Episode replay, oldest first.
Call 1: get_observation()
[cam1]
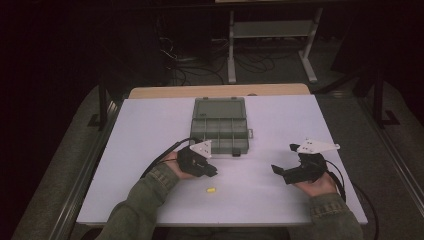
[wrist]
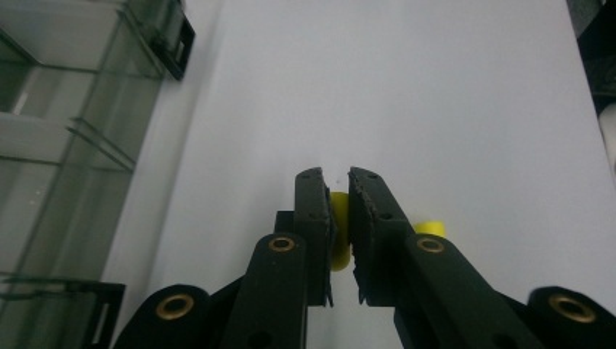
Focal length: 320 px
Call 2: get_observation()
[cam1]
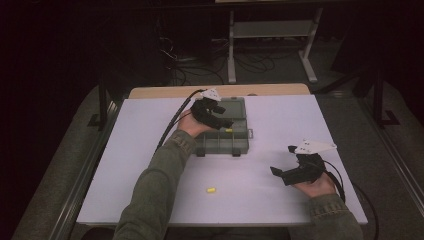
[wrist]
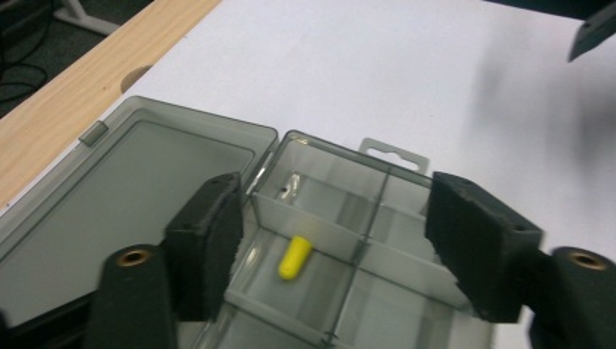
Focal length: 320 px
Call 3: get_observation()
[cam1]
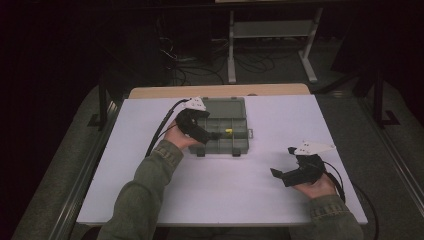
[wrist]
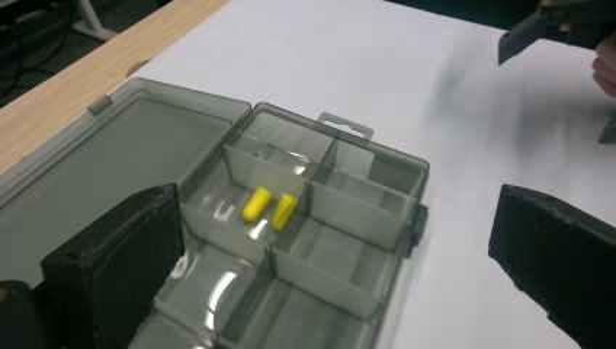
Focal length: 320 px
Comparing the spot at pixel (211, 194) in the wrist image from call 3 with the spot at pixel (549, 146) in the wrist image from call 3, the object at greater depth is the spot at pixel (549, 146) in the wrist image from call 3.
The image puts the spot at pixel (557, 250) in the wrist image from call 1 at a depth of 13.7cm.
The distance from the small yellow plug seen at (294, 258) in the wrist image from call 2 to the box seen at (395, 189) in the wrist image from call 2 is 7.4cm.
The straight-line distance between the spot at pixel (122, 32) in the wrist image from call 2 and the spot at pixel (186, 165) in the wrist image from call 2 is 24.1cm.
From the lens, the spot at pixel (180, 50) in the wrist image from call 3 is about 34.6cm away.
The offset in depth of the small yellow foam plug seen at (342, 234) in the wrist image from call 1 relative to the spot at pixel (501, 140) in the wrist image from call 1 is -6.2cm.
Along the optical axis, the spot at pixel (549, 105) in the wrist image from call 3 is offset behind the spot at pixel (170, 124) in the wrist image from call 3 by 4.8cm.
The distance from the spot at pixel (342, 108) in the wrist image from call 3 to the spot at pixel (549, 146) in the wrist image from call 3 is 18.9cm.
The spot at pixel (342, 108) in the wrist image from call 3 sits 29.9cm from the camera.
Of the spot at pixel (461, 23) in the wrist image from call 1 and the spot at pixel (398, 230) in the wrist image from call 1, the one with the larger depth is the spot at pixel (461, 23) in the wrist image from call 1.
